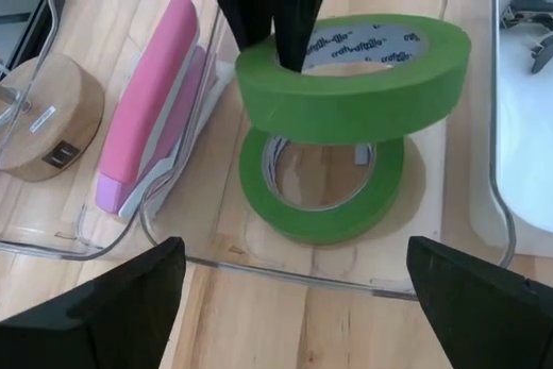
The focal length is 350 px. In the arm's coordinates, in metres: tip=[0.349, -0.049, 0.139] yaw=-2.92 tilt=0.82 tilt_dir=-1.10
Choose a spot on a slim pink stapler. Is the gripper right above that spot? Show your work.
Slim pink stapler: pixel (145, 106)
Going straight down, the gripper lands at: (340, 307)
Gap right in the picture ~ -0.125 m
Gap up in the picture ~ 0.140 m
Picture right, in the arm's axes = (cos(yaw), sin(yaw)) = (cos(-2.92), sin(-2.92)) = (-0.976, -0.220)
Picture up, in the arm's axes = (-sin(yaw), cos(yaw)) = (0.220, -0.976)
Move = gap right * picture right + gap up * picture up = -0.125 * (-0.976, -0.220) + 0.140 * (0.220, -0.976) = (0.153, -0.109) m
Target = tip + move = (0.349, -0.049) + (0.153, -0.109) = (0.502, -0.158) m
Distance to move = sqrt(0.153**2 + (-0.109)**2) = 0.188 m
Lined up (within 0.02 m)? 0.188 >= 0.02, so no
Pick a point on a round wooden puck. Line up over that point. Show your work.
Round wooden puck: pixel (33, 122)
Going straight down, the gripper lands at: (340, 307)
Gap right in the picture ~ -0.293 m
Gap up in the picture ~ 0.189 m
Picture right, in the arm's axes = (cos(yaw), sin(yaw)) = (cos(-2.92), sin(-2.92)) = (-0.976, -0.220)
Picture up, in the arm's axes = (-sin(yaw), cos(yaw)) = (0.220, -0.976)
Move = gap right * picture right + gap up * picture up = -0.293 * (-0.976, -0.220) + 0.189 * (0.220, -0.976) = (0.328, -0.120) m
Target = tip + move = (0.349, -0.049) + (0.328, -0.120) = (0.677, -0.169) m
Distance to move = sqrt(0.328**2 + (-0.120)**2) = 0.349 m
Already lined up (within 0.02 m)? 0.349 >= 0.02, so no
